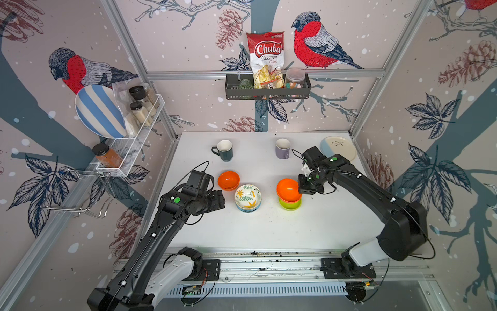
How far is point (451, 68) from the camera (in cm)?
64.6
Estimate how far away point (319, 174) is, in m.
0.615
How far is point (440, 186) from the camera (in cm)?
69.4
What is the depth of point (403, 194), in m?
0.865
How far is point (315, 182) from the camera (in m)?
0.683
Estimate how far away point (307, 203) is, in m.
0.920
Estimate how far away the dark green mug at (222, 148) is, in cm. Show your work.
Endpoints: (222, 139), (222, 158)
True span: about 10.6 cm
Span in the image = 158 - 139 = 19 px
Focal length: about 190 px
Depth = focal length * true span / span in the image = 190 * 10.6 / 19 = 106.0 cm
